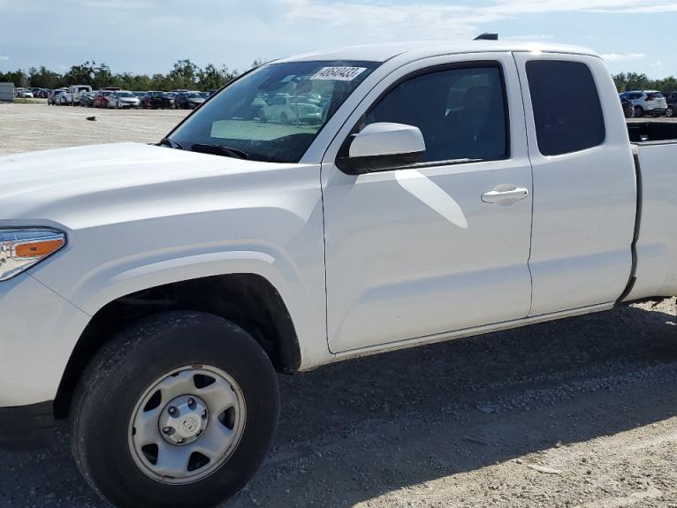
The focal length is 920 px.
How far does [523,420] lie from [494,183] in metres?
1.32

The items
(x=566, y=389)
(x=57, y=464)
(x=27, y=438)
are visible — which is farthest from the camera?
(x=566, y=389)

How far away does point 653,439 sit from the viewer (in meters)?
4.60

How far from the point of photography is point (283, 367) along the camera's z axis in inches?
165

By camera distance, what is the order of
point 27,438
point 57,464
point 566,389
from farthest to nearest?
point 566,389, point 57,464, point 27,438

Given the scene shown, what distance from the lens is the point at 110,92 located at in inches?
2677

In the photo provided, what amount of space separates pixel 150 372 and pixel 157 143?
6.16 ft

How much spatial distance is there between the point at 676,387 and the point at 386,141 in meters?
2.61

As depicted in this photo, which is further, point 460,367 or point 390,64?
point 460,367

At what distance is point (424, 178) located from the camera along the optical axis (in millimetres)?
4275

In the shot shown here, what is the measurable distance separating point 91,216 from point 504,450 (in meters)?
2.29

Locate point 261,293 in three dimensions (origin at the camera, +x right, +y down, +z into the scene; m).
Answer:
(-0.33, 0.17, 3.98)

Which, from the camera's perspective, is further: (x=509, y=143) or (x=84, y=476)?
(x=509, y=143)

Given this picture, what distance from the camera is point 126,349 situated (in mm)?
3570

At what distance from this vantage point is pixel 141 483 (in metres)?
3.65

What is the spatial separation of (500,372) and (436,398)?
0.63 metres

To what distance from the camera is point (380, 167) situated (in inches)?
160

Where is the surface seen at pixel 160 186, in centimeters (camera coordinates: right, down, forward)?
(-72, -27, 372)

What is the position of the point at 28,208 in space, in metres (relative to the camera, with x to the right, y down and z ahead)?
(-1.17, -0.17, 3.50)

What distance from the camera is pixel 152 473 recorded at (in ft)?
12.1

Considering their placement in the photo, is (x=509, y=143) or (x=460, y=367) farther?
(x=460, y=367)

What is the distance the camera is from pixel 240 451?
387cm

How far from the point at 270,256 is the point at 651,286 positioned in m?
2.45
